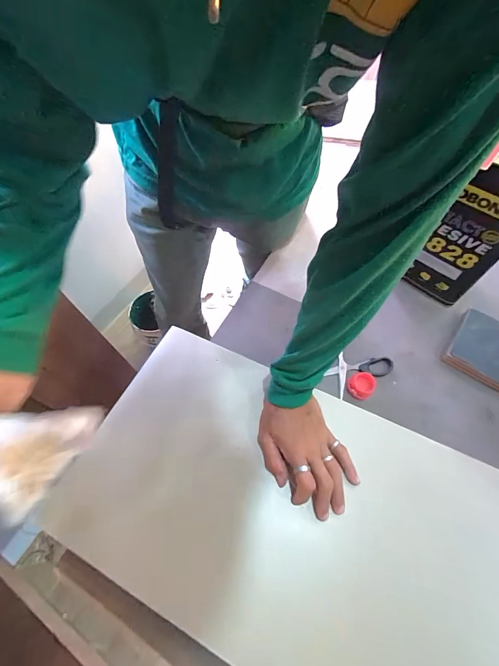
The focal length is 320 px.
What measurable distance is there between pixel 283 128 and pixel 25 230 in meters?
0.32

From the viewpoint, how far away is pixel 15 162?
0.950 ft

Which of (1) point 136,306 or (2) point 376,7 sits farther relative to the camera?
(1) point 136,306

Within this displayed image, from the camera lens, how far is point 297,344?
368 millimetres

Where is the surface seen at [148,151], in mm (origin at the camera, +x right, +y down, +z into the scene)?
(-140, -250, 425)

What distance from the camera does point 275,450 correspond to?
41.6cm

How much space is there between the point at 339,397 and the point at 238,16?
0.45m

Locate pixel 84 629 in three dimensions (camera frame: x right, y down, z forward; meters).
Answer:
(-0.409, 0.732, 0.797)

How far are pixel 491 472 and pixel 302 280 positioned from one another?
400 millimetres

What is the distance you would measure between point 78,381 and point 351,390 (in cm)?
60.1

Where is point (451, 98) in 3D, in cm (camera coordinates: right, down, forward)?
(11.1, -13.0, 17.5)

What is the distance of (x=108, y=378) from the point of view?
30.50 inches

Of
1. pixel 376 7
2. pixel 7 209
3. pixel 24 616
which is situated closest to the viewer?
pixel 376 7

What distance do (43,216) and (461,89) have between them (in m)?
0.36

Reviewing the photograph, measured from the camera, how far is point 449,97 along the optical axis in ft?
0.58

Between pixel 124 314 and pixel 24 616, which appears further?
pixel 124 314

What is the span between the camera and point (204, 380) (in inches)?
19.20

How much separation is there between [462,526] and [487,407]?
17.1 cm

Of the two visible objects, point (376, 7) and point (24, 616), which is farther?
point (24, 616)

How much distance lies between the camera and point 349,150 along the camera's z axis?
2.568 feet

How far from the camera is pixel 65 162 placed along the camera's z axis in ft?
1.04

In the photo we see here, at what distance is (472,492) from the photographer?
16.96 inches

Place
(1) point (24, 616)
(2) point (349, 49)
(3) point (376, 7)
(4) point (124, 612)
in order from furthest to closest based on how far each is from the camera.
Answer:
(1) point (24, 616) → (4) point (124, 612) → (2) point (349, 49) → (3) point (376, 7)
